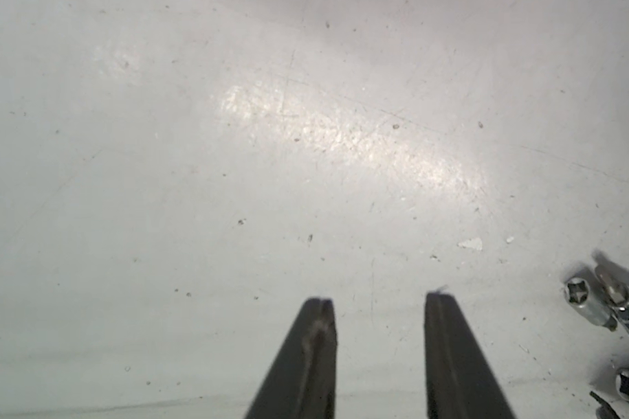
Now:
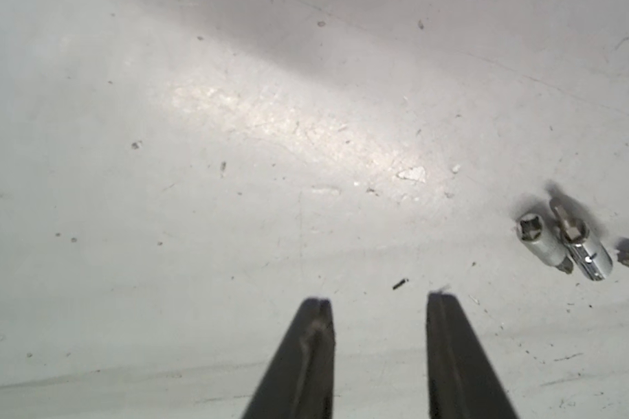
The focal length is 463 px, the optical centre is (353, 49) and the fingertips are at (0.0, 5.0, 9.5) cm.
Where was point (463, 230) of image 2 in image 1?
[515, 290]
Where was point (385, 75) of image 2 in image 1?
[449, 165]
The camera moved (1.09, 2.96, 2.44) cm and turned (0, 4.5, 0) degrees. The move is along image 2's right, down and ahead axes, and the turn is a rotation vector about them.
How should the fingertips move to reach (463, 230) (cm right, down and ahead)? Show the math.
Same point in image 1: (515, 290)
Lens distortion: small, but non-square pixels can throw off triangulation
Estimated depth: about 16.5 cm
Right of the camera: about 3.9 cm
Down from the camera: about 6.1 cm
Offset = (right, down, depth) - fingertips = (3.9, 6.1, 16.5) - (0.0, 5.0, 9.5) = (3.9, 1.1, 7.0) cm
Between the fingers? no
